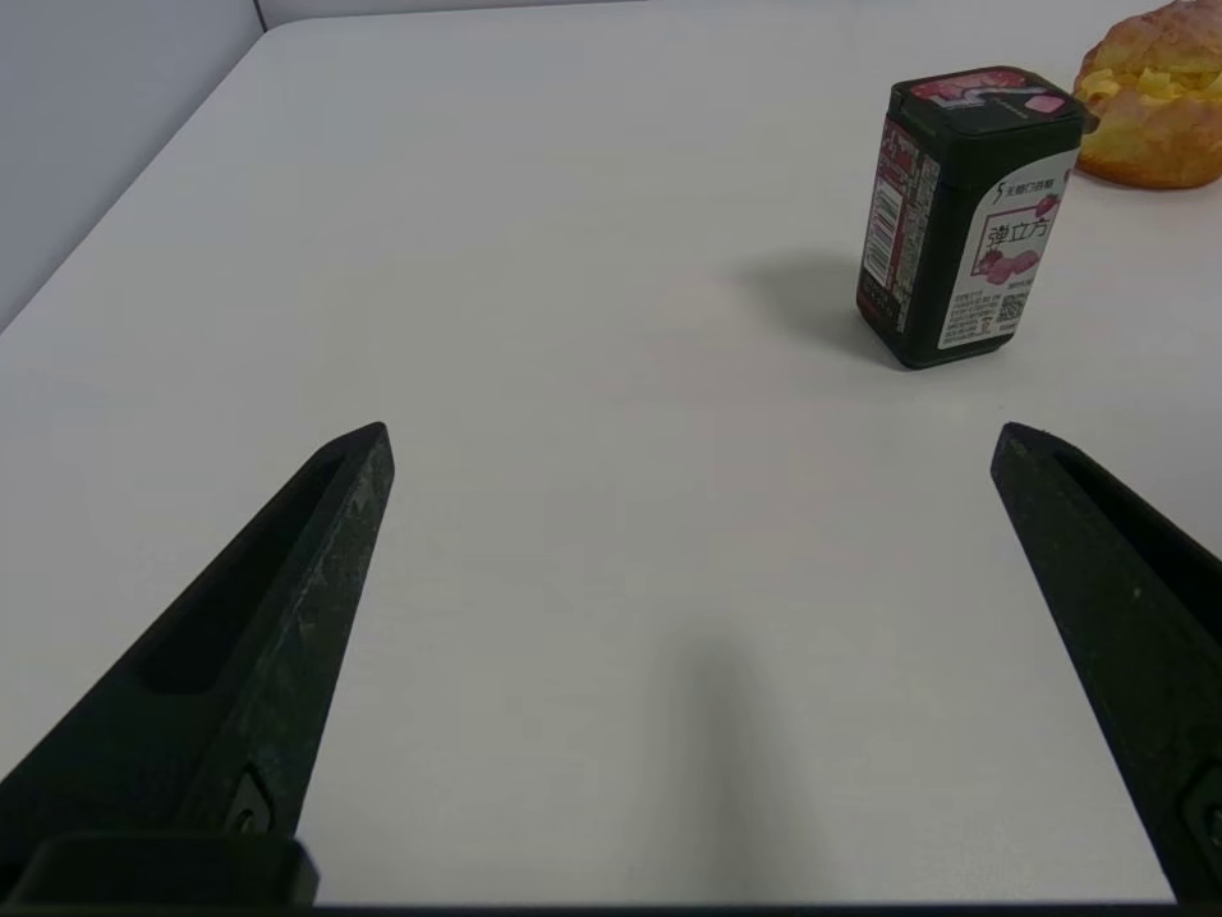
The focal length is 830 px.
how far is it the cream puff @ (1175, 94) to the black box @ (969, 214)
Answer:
6.7 inches
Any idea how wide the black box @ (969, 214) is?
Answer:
2.1 inches
